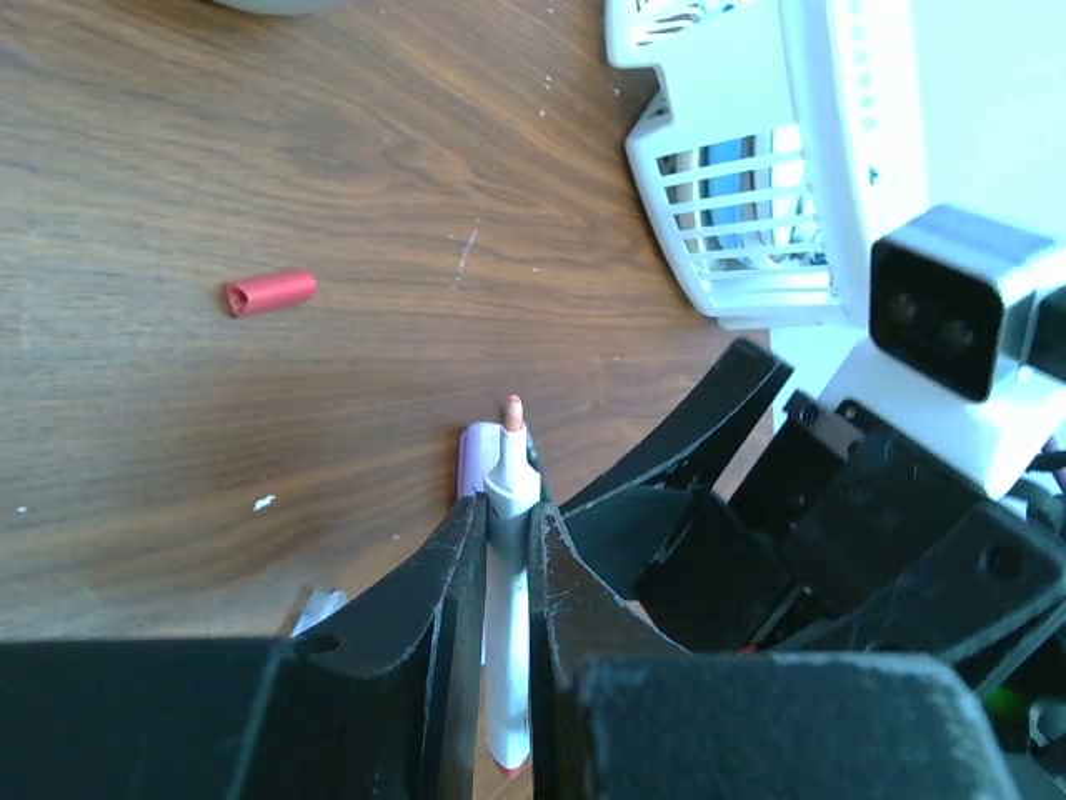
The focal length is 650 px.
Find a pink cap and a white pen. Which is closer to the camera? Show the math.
Pink cap: at (254, 295), depth ≈ 22.8 cm
White pen: at (512, 484), depth ≈ 13.8 cm
Compare the depths: 13.8 < 22.8
Answer: white pen
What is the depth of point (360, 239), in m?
0.278
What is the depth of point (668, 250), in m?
0.498
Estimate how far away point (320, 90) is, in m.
0.263
